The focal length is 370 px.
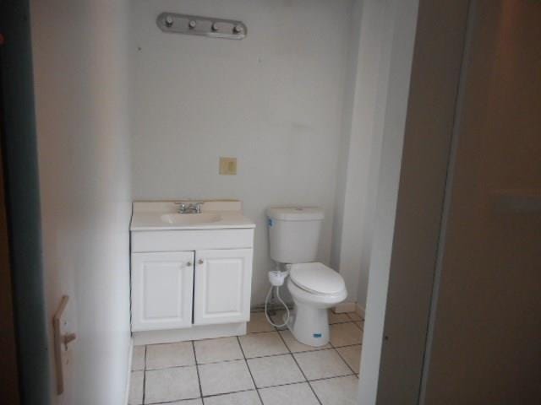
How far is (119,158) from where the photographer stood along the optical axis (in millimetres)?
1590

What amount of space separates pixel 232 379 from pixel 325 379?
55 centimetres

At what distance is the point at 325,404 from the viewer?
1.97m

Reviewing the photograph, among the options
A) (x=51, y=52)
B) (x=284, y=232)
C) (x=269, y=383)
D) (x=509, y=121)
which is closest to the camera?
(x=51, y=52)

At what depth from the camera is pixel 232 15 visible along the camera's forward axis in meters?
2.62

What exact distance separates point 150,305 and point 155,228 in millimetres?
499

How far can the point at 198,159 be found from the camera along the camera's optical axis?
8.94 feet

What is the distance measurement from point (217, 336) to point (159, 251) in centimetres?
76

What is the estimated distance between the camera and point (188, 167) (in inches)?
107

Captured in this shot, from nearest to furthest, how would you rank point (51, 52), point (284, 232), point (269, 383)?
point (51, 52) < point (269, 383) < point (284, 232)

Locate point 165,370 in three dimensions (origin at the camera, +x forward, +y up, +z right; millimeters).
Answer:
(2188, -991, -618)

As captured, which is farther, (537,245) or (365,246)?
(365,246)

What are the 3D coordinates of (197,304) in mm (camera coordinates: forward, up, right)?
(2418, -661, -475)

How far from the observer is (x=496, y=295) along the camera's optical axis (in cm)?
81

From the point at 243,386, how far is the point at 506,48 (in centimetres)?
199

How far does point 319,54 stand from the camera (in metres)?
2.84

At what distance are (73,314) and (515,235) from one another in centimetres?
90

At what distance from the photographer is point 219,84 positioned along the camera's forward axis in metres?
2.68

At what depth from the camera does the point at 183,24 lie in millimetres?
2508

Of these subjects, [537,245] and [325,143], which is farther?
[325,143]

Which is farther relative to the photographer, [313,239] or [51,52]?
[313,239]

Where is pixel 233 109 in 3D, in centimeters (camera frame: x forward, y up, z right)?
(274, 69, -27)

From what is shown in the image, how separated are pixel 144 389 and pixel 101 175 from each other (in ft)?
4.75
